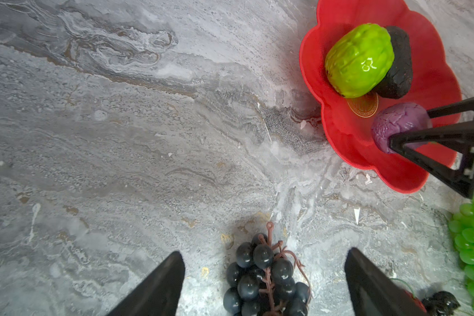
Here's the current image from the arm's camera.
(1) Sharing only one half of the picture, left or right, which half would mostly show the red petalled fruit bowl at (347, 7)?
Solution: right
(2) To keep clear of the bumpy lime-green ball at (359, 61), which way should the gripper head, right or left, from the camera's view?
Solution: left
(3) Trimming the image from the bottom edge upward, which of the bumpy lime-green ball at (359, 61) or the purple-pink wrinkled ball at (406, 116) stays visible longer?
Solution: the bumpy lime-green ball
